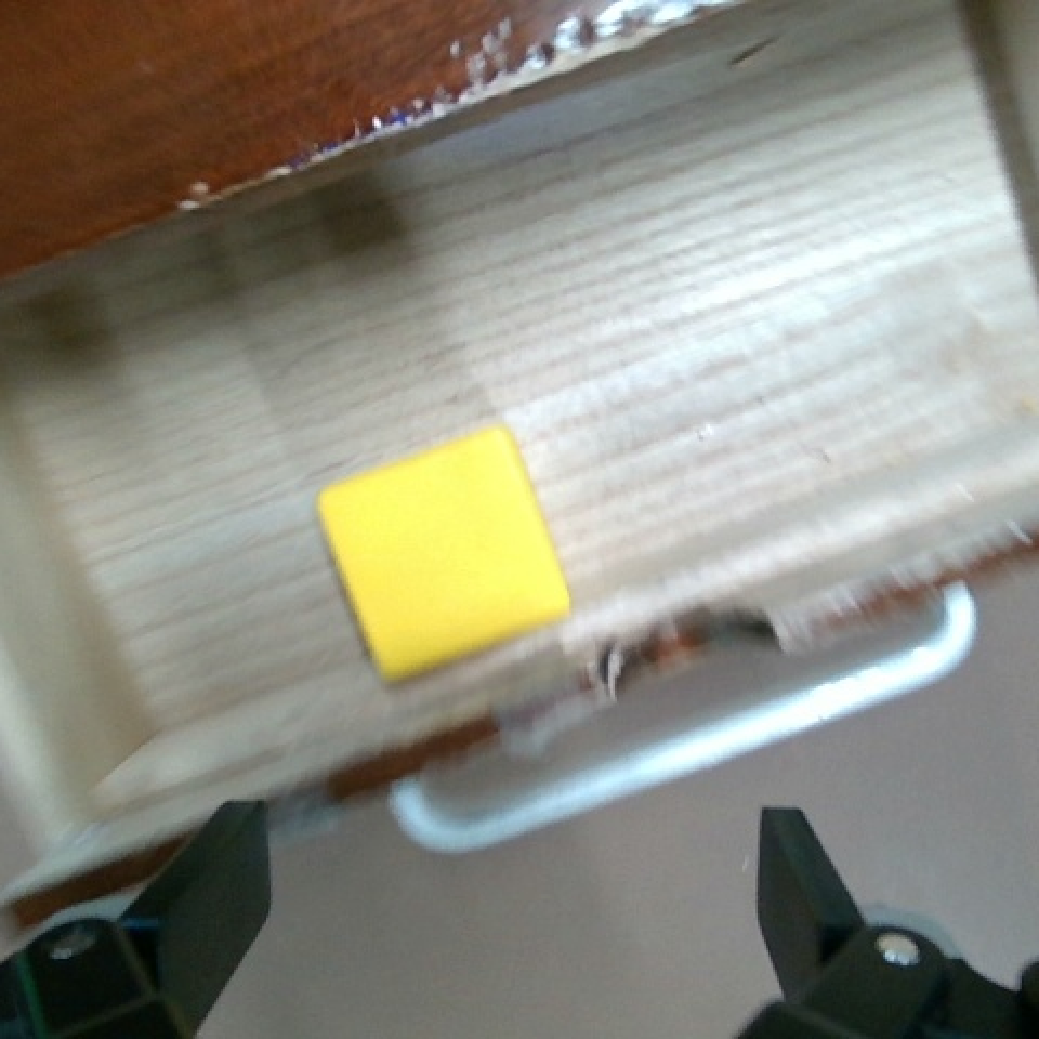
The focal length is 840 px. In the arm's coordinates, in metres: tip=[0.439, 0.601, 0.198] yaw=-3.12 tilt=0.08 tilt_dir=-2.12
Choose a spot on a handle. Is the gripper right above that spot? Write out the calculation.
Handle: pixel (477, 801)
Going straight down, the gripper lands at: (524, 722)
Gap right in the image ≈ -0.013 m
Gap up in the image ≈ -0.023 m
Image right, in the arm's axes = (cos(yaw), sin(yaw)) = (cos(-3.12), sin(-3.12)) = (-1.000, -0.022)
Image up, in the arm's axes = (-sin(yaw), cos(yaw)) = (0.022, -1.000)
Move = gap right × image right + gap up × image up = -0.013 × (-1.000, -0.022) + (-0.023) × (0.022, -1.000) = (0.012, 0.023) m
Target = tip + move = (0.439, 0.601) + (0.012, 0.023) = (0.451, 0.624) m
Length of the move = √(0.012² + 0.023²) = 0.026 m
Lined up (within 0.02 m)? 0.026 ≥ 0.02, so no
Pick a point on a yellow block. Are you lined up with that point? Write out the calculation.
Yellow block: pixel (438, 540)
Going straight down, the gripper lands at: (524, 722)
Gap right in the image ≈ -0.019 m
Gap up in the image ≈ 0.054 m
Image right, in the arm's axes = (cos(yaw), sin(yaw)) = (cos(-3.12), sin(-3.12)) = (-1.000, -0.022)
Image up, in the arm's axes = (-sin(yaw), cos(yaw)) = (0.022, -1.000)
Move = gap right × image right + gap up × image up = -0.019 × (-1.000, -0.022) + 0.054 × (0.022, -1.000) = (0.020, -0.054) m
Target = tip + move = (0.439, 0.601) + (0.020, -0.054) = (0.459, 0.547) m
Length of the move = √(0.020² + (-0.054)²) = 0.058 m
Lined up (within 0.02 m)? 0.058 ≥ 0.02, so no
